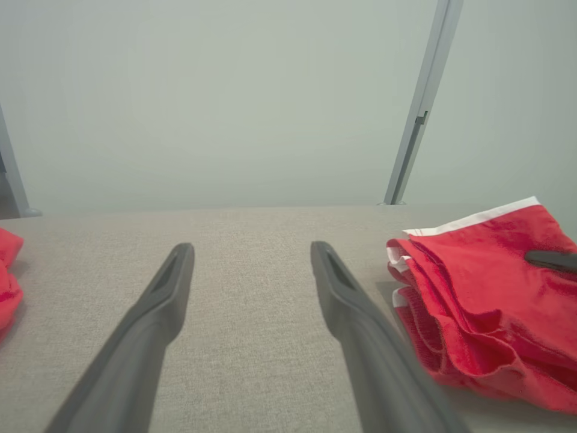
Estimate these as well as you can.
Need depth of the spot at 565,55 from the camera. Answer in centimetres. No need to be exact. 88
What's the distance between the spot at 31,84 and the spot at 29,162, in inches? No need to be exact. 7
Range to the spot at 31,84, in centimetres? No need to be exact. 55
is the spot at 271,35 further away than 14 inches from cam Yes.
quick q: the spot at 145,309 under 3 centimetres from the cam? No.
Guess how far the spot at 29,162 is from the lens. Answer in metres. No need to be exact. 0.61
